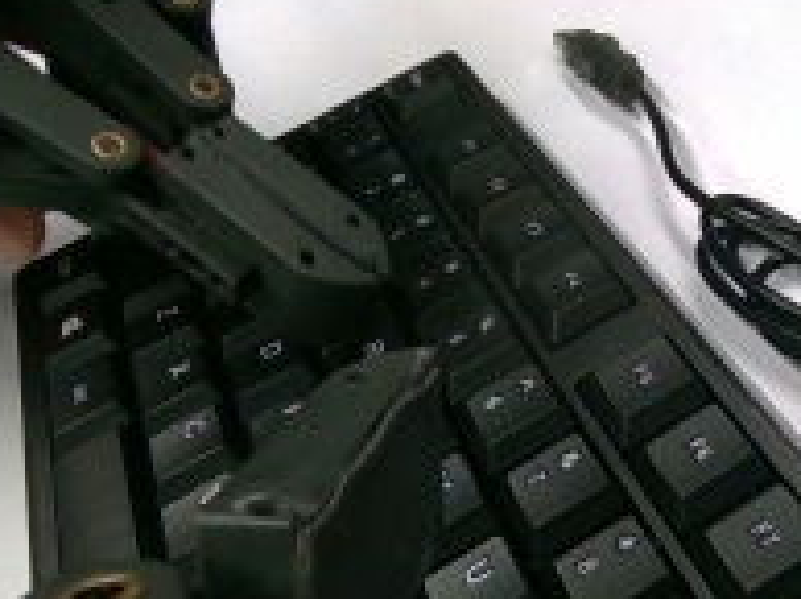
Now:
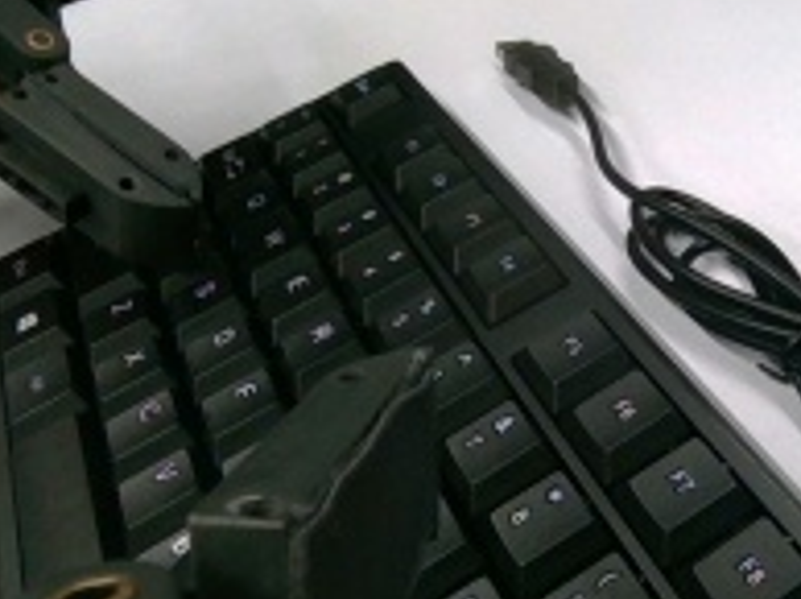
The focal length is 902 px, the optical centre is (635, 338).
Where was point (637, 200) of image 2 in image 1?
[707, 208]
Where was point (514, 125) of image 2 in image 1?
[574, 123]
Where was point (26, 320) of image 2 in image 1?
[70, 323]
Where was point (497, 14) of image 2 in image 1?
[555, 0]
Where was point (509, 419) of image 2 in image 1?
[575, 454]
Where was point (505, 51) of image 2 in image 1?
[564, 41]
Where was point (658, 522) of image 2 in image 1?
[740, 581]
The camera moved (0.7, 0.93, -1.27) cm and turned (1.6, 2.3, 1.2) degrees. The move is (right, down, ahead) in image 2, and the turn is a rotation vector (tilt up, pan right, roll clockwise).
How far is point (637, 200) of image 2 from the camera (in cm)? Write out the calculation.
In image 1: (707, 208)
Lens distortion: small
Corrected for the turn = (707, 208) rotated by (-1.6, -2.3, -1.2) degrees = (668, 233)
Shift in y = 233 - 200 = 33 px
Pixels from centre = 233 - 338 = -105 px
Depth = (focal length * move down - pixels from centre * move ahead) / shift = (902 * 0.93 - (-105) * (-1.27)) / 33 = (838.86 - 133.35) / 33 = 705.51 / 33 = 21.4 cm
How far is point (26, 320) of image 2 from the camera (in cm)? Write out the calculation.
In image 1: (70, 323)
Lens distortion: small
Corrected for the turn = (70, 323) rotated by (-1.6, -2.3, -1.2) degrees = (18, 361)
Shift in y = 361 - 320 = 41 px
Pixels from centre = 361 - 338 = 23 px
Depth = (focal length * move down - pixels from centre * move ahead) / shift = (902 * 0.93 - 23 * (-1.27)) / 41 = (838.86 - (-29.21)) / 41 = 868.07 / 41 = 21.2 cm
